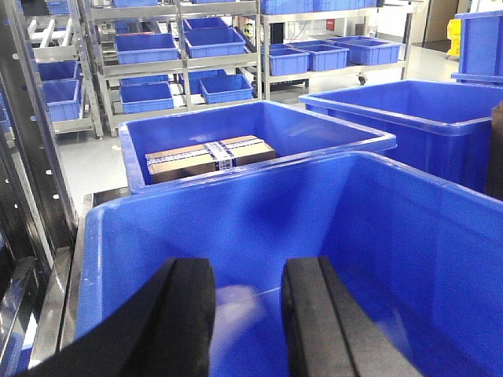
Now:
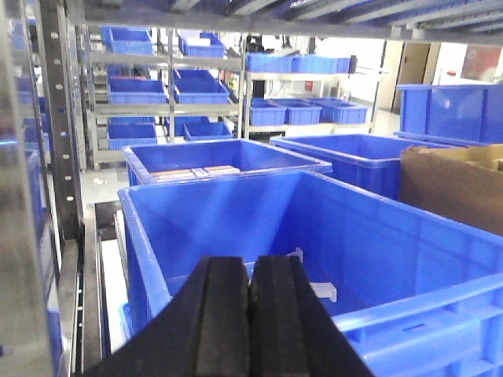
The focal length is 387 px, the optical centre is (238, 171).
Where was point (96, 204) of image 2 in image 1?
[96, 195]
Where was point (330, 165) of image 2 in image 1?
[393, 137]
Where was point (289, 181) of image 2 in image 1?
[339, 170]
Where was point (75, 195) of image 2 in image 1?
[60, 194]
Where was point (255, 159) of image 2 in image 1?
[284, 127]
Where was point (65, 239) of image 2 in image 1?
[56, 247]
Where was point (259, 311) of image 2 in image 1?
on the gripper
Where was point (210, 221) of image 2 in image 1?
[229, 235]
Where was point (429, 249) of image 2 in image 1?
out of view
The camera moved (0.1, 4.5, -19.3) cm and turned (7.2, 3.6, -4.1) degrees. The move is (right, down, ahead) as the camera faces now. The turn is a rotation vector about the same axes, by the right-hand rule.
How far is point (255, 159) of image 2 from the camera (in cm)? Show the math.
Match in image 1: (284, 127)
Lens distortion: small
Corrected for the turn = (284, 127) rotated by (-7.2, -3.6, 4.1) degrees = (261, 178)
Parallax in y = 178 - 159 = 19 px
Pixels from centre = 178 - 171 = 7 px
Depth = (focal length * move down - pixels from centre * move ahead) / parallax = (387 * 4.5 - 7 * (-19.3)) / 19 = (1741.5 - (-135.1)) / 19 = 1876.6 / 19 = 98.8 cm
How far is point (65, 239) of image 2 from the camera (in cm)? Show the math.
Match in image 1: (56, 247)
Lens distortion: small
Corrected for the turn = (56, 247) rotated by (-7.2, -3.6, 4.1) degrees = (12, 287)
Parallax in x = 12 - 65 = -53 px
Pixels from centre = 12 - 238 = -226 px
Depth = (focal length * move right - pixels from centre * move ahead) / parallax = (387 * 0.1 - (-226) * (-19.3)) / (-53) = (38.7 - 4361.8) / (-53) = -4323.1 / (-53) = 81.6 cm
